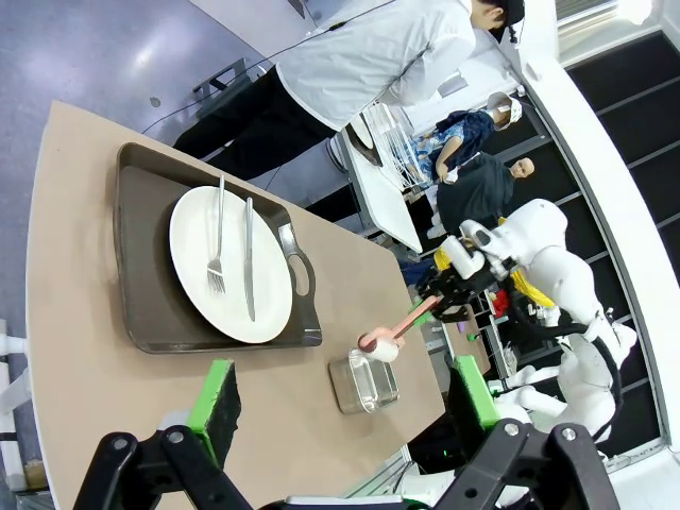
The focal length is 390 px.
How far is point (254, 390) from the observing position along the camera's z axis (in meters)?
0.519

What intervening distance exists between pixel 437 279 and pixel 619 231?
3.483m

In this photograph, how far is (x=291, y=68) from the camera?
106.5 centimetres

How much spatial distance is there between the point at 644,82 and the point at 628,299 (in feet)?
7.753

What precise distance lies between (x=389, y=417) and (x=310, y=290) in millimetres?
361

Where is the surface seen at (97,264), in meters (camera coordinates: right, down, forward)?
(-0.274, 0.004, 0.380)

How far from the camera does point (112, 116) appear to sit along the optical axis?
149.4 cm

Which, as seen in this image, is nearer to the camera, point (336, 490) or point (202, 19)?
point (336, 490)

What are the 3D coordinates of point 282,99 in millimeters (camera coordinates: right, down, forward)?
(-173, -491, 1097)

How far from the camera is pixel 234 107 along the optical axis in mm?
1204

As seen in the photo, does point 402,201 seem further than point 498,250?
Yes

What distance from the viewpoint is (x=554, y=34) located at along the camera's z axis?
300.6 centimetres

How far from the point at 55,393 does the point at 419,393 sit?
3.096ft

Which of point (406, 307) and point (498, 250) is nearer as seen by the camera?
point (498, 250)

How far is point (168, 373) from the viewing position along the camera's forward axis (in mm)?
409

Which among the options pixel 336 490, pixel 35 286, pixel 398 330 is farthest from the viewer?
pixel 398 330

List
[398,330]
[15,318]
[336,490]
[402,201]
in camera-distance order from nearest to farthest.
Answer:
1. [336,490]
2. [398,330]
3. [15,318]
4. [402,201]

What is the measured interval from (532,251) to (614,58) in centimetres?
428.2

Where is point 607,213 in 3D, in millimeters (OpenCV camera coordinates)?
(2626, -467, 3125)

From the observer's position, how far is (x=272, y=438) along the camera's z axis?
50.7 cm

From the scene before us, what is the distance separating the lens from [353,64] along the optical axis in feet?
3.351

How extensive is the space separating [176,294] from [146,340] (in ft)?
0.280

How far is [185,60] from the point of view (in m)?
2.140
